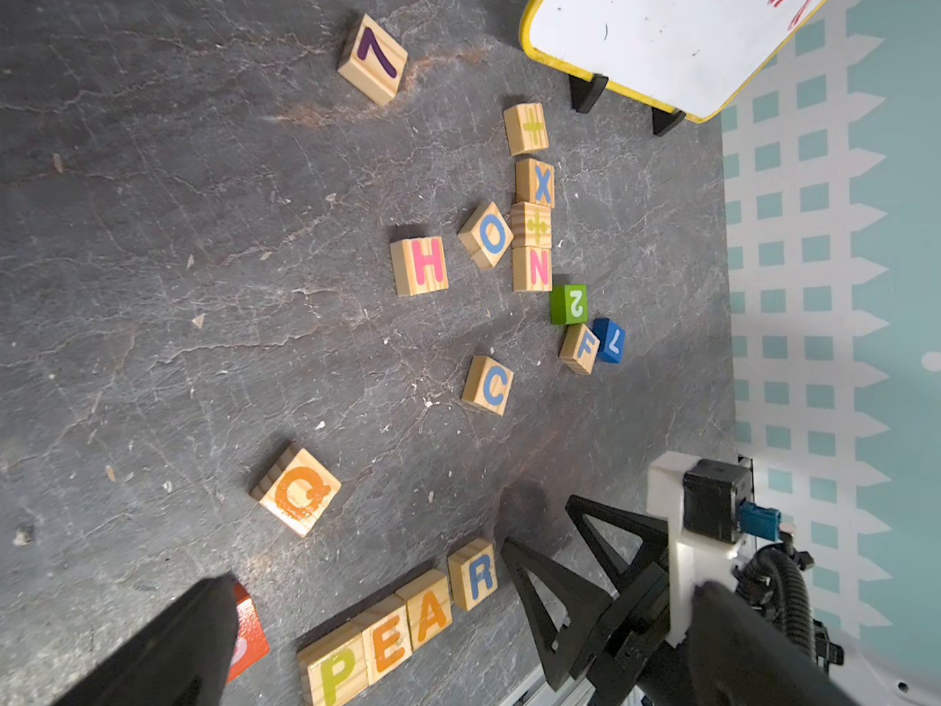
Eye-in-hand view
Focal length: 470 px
Measured against the claw, the block at [375, 56] lies left.
For the fingertips to be even with the block at [375, 56], the arm must advance 9 in.
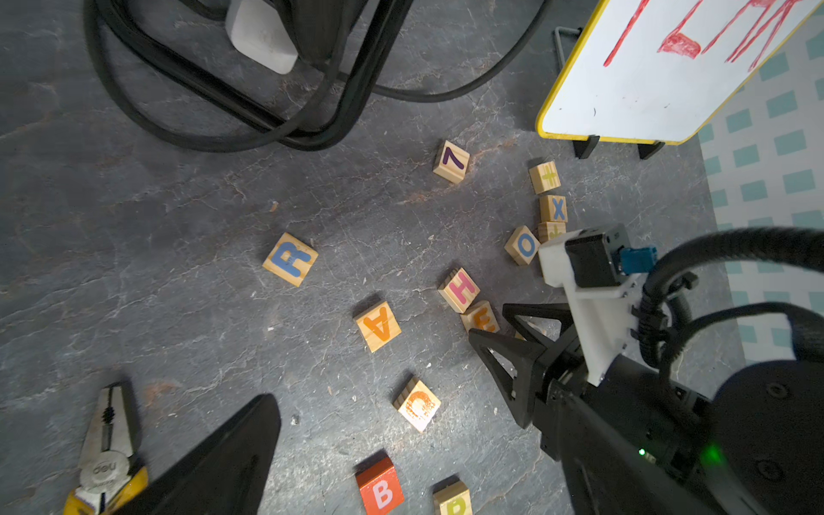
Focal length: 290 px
Measured against the claw, the block at [290, 260] lies left.
For the fingertips to be even with the block at [290, 260], the arm must advance 5 in.
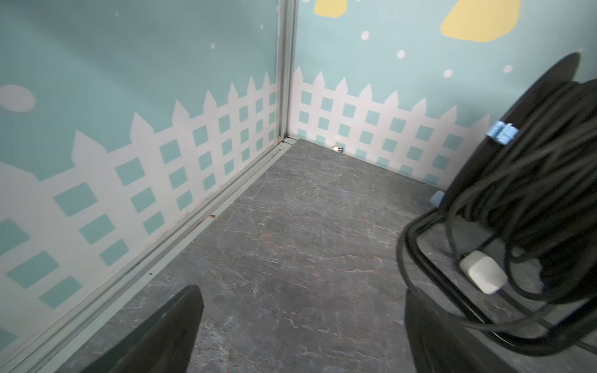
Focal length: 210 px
Measured against the claw, the white plug at [482, 269] lies right.
For the fingertips to be even with the white plug at [482, 269], the arm must advance 6 in.
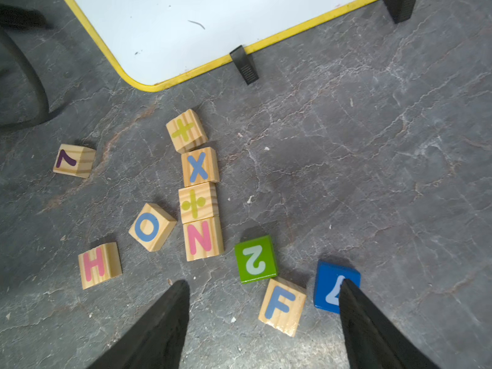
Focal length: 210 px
Measured against the claw, the block at [151, 228] lies left.
For the fingertips to be even with the block at [151, 228], the arm must advance 3 in.
